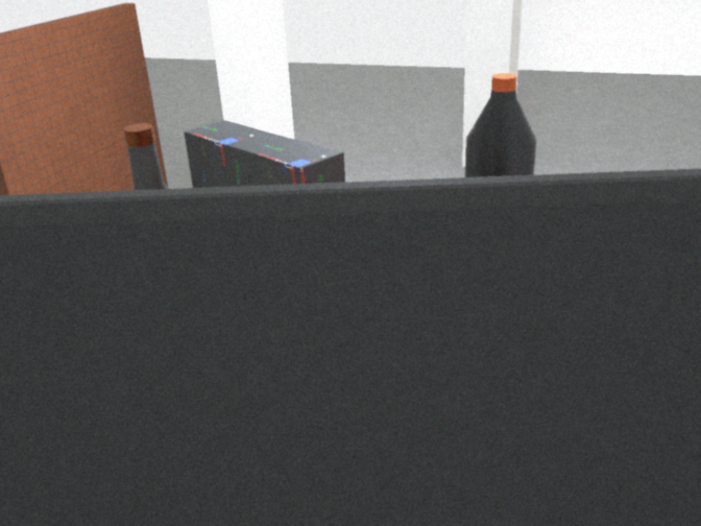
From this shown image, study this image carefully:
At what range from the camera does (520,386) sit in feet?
0.90

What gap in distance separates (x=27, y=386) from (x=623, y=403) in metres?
0.23

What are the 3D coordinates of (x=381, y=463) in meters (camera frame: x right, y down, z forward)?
(0.013, 0.084, 0.294)

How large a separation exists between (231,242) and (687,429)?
0.20 metres

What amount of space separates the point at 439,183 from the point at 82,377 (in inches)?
6.10

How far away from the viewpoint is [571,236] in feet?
0.80

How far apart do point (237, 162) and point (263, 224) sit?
0.51 metres

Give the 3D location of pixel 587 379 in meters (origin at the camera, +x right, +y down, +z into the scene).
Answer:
(0.093, 0.046, 0.273)

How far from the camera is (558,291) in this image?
0.26 metres

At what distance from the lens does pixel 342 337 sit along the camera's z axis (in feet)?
0.87

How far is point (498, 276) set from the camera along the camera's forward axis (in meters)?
0.25

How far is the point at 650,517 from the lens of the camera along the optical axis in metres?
0.31

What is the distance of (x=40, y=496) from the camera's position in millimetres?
303

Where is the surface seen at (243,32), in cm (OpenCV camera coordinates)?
(-30.5, -65.7, 202.1)

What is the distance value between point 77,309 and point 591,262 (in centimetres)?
18.7

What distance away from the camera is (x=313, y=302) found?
25.8cm

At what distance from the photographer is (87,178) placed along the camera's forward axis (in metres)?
2.42
